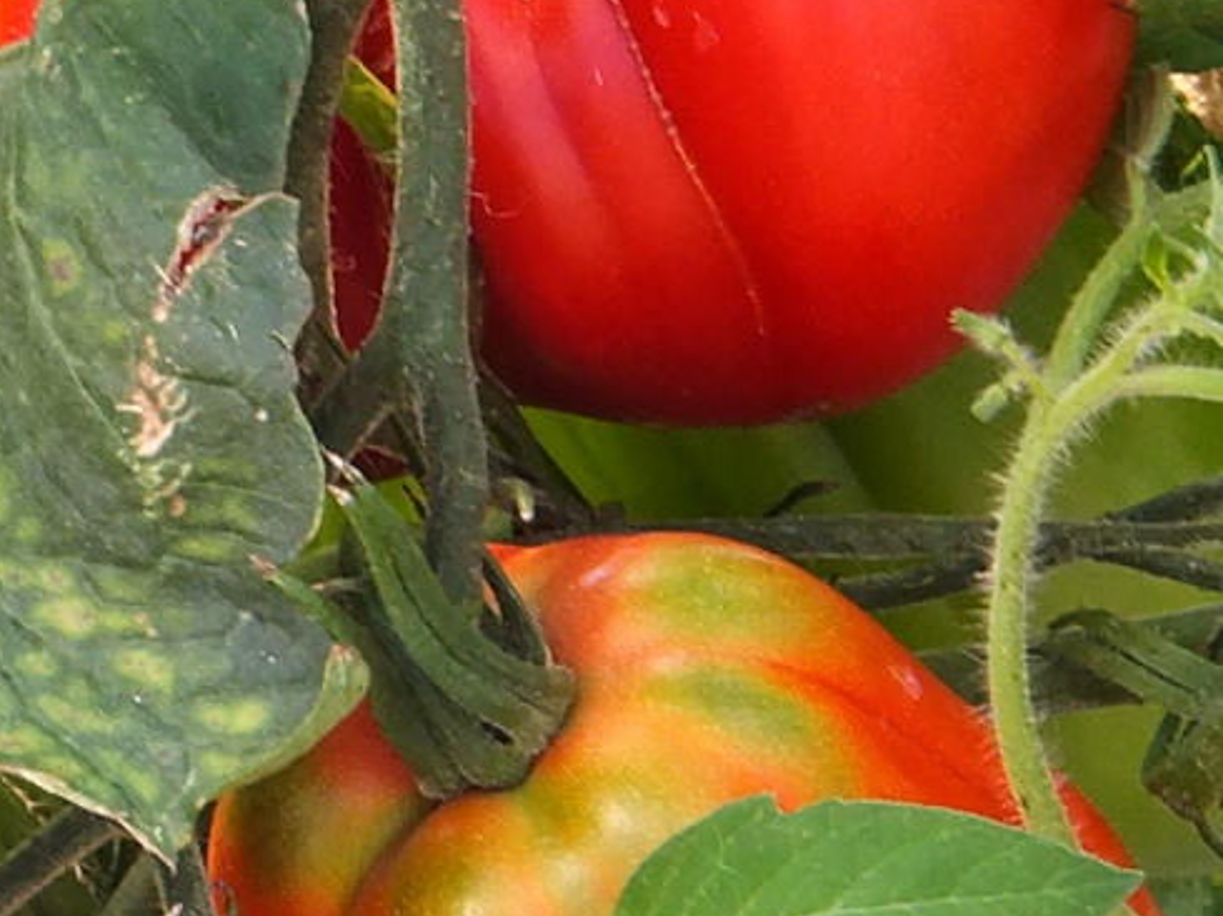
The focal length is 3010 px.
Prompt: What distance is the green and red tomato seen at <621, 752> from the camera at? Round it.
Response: 10 inches

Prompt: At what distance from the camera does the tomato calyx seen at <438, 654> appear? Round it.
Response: 10 inches

